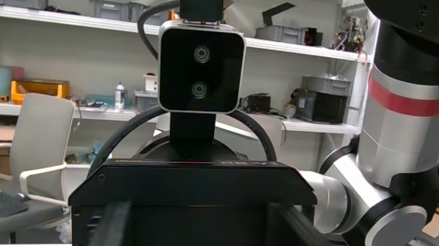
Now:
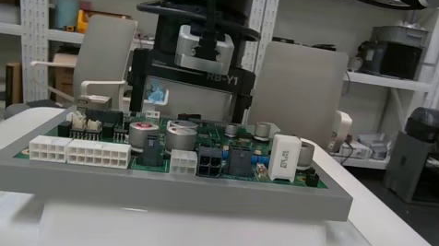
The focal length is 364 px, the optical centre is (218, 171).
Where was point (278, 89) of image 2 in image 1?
hidden
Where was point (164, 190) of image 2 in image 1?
out of view
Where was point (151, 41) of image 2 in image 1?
[91, 108]
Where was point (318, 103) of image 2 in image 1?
hidden
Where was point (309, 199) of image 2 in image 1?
out of view
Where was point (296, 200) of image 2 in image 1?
out of view
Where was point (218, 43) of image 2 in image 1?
out of view
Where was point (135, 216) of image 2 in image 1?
out of view
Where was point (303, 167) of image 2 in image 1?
out of view
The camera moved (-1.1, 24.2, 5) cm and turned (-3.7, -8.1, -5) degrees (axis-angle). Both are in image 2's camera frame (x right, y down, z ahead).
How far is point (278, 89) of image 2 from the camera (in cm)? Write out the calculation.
In image 1: hidden, so can't triangulate
Depth by eye ≈ 201.3 cm
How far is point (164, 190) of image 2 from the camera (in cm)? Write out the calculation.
In image 1: out of view, so can't triangulate
Depth by eye ≈ 18.8 cm
